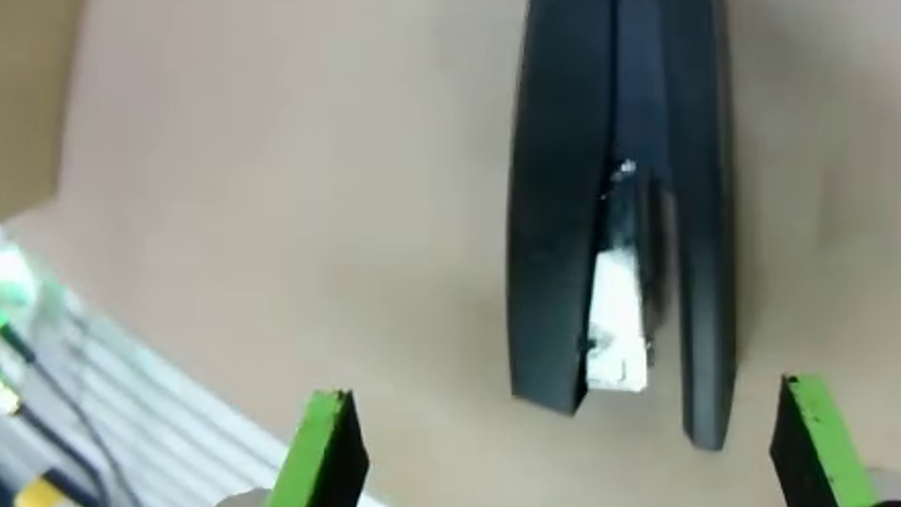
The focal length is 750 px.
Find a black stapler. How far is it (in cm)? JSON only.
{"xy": [620, 108], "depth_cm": 14.7}
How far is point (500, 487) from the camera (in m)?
0.228
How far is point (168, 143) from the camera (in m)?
0.219
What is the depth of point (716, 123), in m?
0.141
